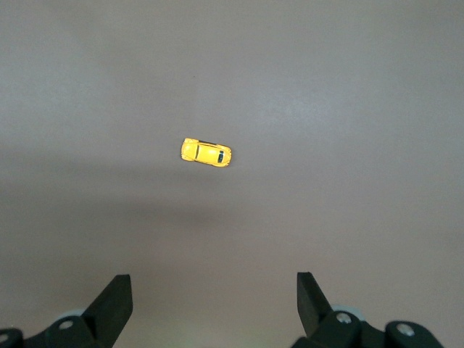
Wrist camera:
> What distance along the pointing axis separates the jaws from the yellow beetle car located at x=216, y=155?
~43.6 cm
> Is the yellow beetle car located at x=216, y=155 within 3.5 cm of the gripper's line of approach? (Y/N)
N
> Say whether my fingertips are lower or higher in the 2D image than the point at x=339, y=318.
higher
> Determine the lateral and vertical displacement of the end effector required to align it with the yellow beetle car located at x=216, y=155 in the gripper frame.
left: 2.2 cm, then up: 5.1 cm
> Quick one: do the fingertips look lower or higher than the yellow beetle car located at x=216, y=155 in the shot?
lower
